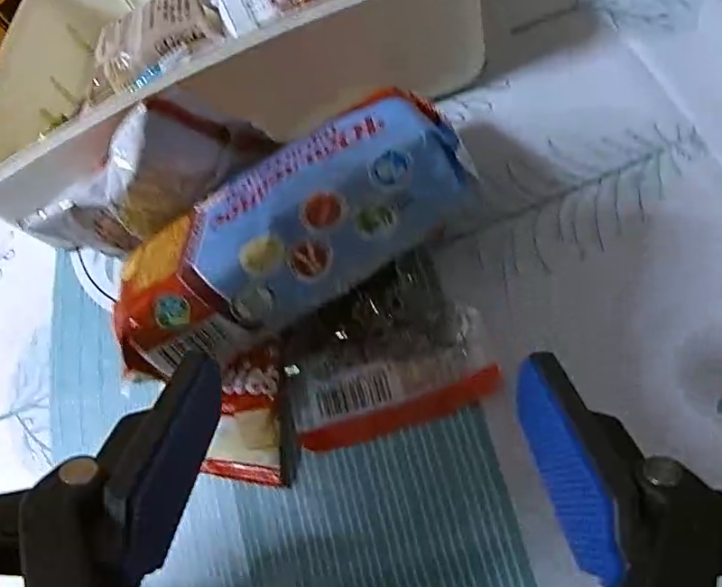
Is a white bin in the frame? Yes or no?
yes

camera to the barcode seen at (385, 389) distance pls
23.0 centimeters or so.

